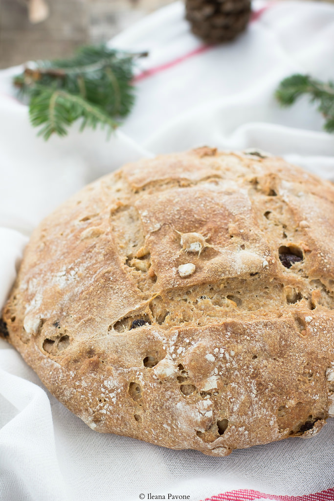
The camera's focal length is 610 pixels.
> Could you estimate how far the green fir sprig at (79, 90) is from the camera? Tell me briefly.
The green fir sprig at (79, 90) is at a depth of 0.547 meters.
